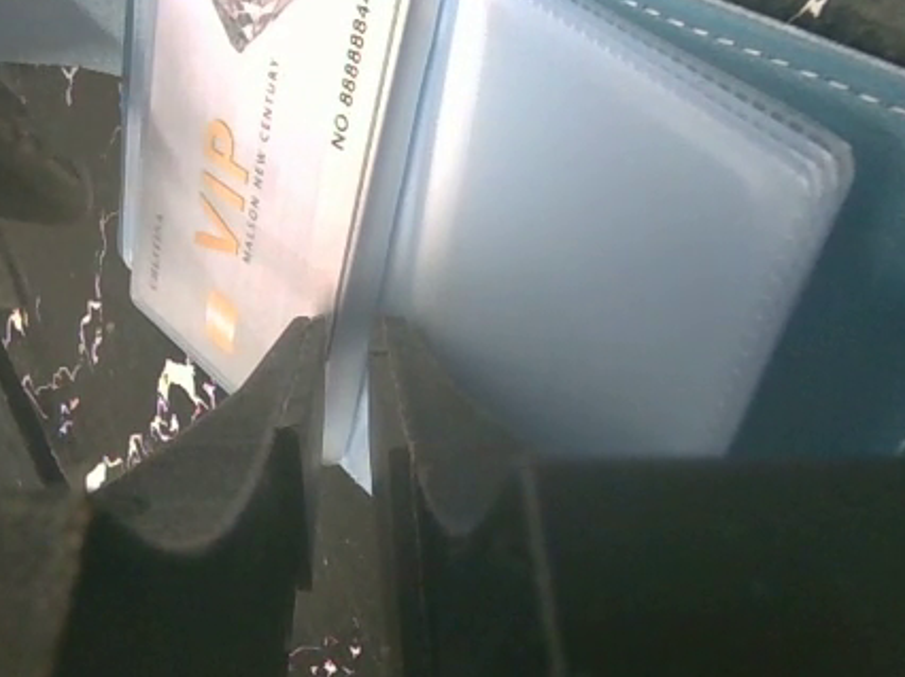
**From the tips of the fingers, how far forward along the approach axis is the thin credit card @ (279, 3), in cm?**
3.3 cm.

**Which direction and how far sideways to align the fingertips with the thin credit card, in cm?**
1.0 cm left.

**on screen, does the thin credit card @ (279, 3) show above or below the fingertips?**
Above.

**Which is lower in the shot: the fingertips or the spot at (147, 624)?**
The spot at (147, 624).

